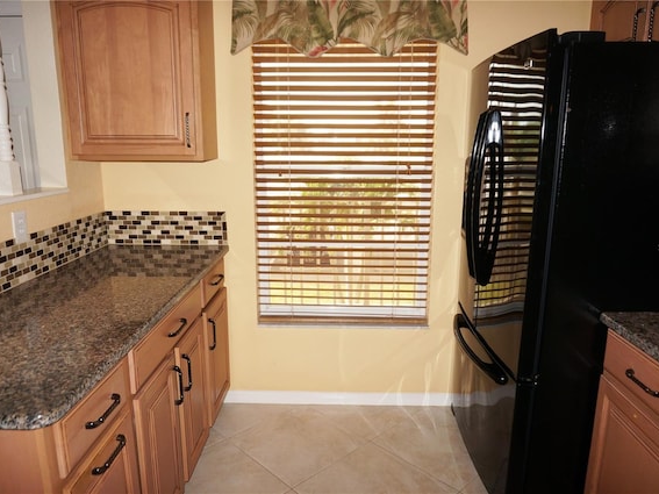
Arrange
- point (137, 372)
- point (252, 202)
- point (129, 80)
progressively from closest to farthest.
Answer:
point (137, 372), point (129, 80), point (252, 202)

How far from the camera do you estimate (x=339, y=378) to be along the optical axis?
267 cm

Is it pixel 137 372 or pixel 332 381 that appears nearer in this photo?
pixel 137 372

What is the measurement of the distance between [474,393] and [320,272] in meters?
0.97

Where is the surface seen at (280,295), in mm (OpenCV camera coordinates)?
(-267, 267, 2620)

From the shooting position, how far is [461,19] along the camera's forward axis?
220 cm

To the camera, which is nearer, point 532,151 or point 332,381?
point 532,151

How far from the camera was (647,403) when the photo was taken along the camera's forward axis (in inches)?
54.7

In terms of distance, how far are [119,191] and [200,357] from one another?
103 cm

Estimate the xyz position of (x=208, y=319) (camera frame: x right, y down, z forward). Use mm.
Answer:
(-546, 325, 2160)

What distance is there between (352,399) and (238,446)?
0.69m

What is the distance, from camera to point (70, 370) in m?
1.11

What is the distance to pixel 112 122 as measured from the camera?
207cm

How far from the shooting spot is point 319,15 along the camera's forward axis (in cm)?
220

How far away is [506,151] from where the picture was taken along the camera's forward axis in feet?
5.61

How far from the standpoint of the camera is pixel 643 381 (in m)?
1.40

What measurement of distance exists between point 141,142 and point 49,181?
468 millimetres

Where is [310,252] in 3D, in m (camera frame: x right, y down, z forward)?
(-0.10, 0.03, 2.54)

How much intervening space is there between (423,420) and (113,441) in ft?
5.62

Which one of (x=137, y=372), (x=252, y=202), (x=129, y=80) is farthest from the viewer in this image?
(x=252, y=202)

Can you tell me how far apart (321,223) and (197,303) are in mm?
796

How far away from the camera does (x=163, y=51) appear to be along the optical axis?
2.01 metres

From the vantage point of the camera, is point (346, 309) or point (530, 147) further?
point (346, 309)
